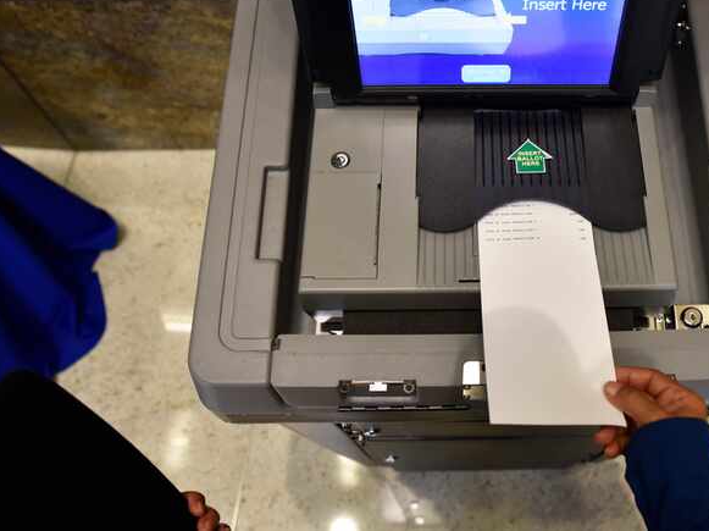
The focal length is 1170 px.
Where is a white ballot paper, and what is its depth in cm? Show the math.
Position in the image: (543, 319)
Opposite edges: (526, 202), (558, 424)
Span in the image = sqrt((558 - 526)**2 + (424 - 202)**2) = 224 px
Real span ~ 20.6 cm
Distance = focal length * real span / span in the image = 1170 * 20.6 / 224 = 107.6 cm
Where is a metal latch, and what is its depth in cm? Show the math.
Position in the image: (378, 392)
Opposite edges: (339, 392), (416, 393)
Span in the image = sqrt((416 - 339)**2 + (393 - 392)**2) = 77 px
Real span ~ 6.9 cm
Distance = focal length * real span / span in the image = 1170 * 6.9 / 77 = 104.8 cm
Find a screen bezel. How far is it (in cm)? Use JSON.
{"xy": [336, 12], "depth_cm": 106.6}
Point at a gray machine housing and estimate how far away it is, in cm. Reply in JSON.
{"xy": [419, 269], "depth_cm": 110.9}
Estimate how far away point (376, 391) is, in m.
1.051
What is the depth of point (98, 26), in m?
1.563
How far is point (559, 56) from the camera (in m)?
1.130
